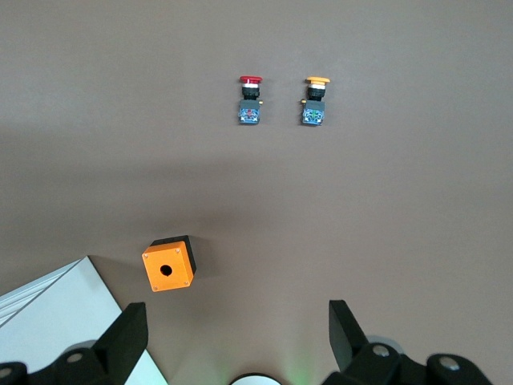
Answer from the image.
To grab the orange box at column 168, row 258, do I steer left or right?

left

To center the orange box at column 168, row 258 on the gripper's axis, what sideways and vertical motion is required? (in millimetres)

145 millimetres to the left, then 100 millimetres down

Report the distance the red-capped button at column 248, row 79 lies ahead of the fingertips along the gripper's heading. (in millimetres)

approximately 372 millimetres

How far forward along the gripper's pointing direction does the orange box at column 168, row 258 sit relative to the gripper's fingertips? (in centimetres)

approximately 38.0 centimetres

